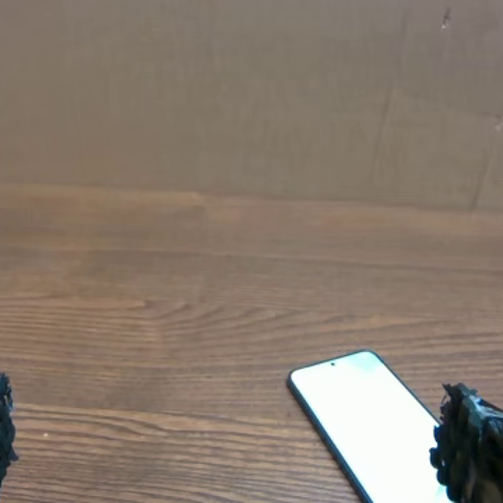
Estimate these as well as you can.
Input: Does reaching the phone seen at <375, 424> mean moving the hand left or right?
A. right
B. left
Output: A.
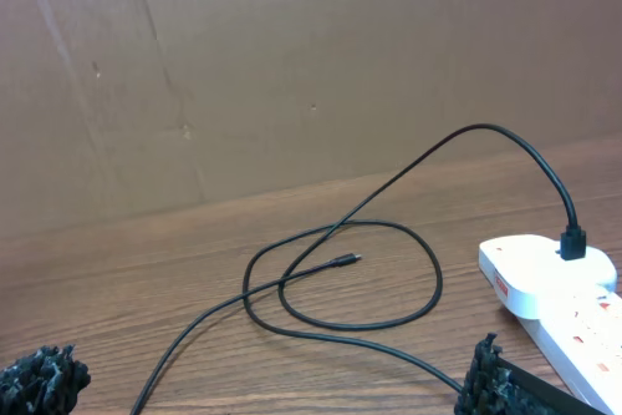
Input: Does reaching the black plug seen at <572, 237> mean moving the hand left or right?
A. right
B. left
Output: A.
